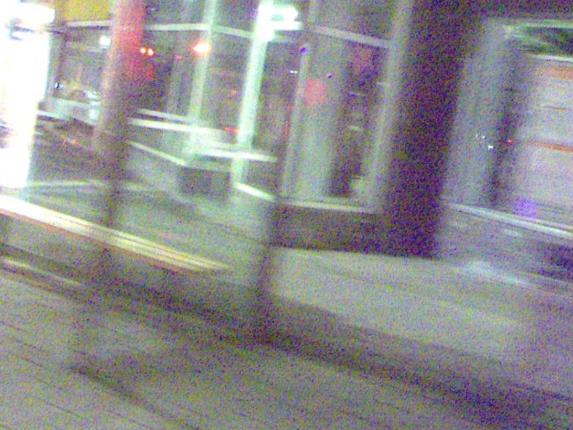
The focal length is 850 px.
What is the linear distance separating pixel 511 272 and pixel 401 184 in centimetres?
160

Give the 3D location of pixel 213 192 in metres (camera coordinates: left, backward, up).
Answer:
(1.00, -12.32, 0.32)

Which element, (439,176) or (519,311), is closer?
(519,311)

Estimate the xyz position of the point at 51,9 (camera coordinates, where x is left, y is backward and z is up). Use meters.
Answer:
(5.42, -20.52, 4.67)

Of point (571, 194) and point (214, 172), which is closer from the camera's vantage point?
point (571, 194)

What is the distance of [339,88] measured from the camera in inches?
382

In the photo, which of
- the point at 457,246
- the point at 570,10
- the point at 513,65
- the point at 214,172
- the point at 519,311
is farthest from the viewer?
the point at 214,172

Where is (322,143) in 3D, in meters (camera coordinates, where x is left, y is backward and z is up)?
(-0.43, -9.72, 0.79)

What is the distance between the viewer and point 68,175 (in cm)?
1346

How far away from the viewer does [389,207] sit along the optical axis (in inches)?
381

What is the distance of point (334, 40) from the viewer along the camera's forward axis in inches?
378

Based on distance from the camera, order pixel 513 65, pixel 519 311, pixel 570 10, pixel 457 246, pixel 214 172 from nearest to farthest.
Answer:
pixel 519 311
pixel 570 10
pixel 457 246
pixel 513 65
pixel 214 172

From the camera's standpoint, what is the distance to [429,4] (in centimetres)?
932

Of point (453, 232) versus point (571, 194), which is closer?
point (571, 194)

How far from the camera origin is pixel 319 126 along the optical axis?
962cm

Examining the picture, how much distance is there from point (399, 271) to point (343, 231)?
119cm

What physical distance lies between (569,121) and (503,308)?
3.34 metres

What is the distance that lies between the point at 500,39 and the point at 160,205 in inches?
193

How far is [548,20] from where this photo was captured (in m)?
8.54

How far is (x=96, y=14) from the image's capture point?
17.3m

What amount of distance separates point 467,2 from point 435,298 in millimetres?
3644

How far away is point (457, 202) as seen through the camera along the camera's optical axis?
9535 millimetres

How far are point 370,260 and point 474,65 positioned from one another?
7.92 feet
